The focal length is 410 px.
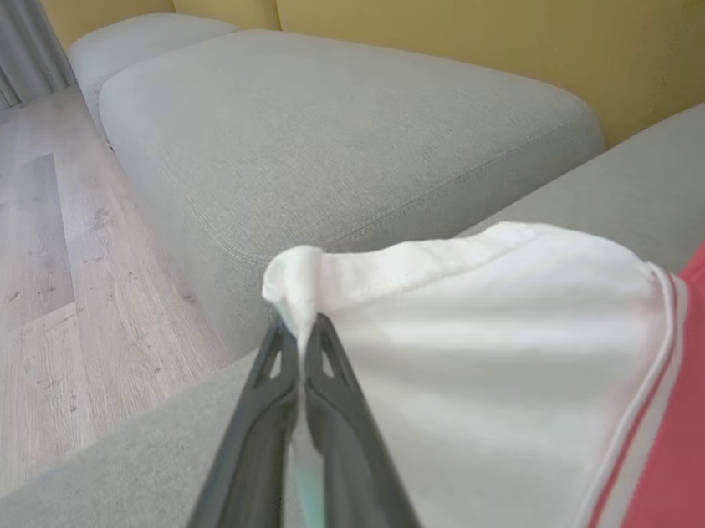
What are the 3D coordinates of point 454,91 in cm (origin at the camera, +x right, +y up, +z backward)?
(13.7, 23.5, -59.5)

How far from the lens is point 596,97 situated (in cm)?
64.2

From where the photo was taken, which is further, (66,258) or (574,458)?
(66,258)

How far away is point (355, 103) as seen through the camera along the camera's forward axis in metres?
0.59

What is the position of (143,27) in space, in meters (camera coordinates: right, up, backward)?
(-0.833, 0.954, -1.583)

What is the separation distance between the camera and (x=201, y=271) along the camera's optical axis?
0.49 m

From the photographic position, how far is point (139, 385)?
2.281 feet

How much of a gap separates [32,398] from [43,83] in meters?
2.79

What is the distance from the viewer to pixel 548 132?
1.800 feet

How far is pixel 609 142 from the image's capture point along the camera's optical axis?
65.8cm

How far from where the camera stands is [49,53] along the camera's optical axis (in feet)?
8.20

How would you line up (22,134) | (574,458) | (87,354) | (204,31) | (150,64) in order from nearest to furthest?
1. (574,458)
2. (87,354)
3. (150,64)
4. (204,31)
5. (22,134)

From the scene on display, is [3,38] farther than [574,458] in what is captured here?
Yes

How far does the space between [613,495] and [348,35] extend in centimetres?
110.8

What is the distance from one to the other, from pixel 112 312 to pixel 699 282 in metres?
0.95

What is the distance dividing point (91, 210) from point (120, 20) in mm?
1356

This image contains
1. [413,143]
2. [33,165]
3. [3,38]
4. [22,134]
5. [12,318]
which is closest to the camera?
[413,143]

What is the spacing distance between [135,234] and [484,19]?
0.96 metres

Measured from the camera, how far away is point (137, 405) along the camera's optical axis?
661 millimetres

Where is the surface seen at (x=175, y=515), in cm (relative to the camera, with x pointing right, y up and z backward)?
(-8.7, -12.5, -18.4)

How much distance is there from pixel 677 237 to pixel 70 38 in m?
2.59

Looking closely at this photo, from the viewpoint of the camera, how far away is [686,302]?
8.47 inches

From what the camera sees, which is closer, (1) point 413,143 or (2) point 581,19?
(1) point 413,143
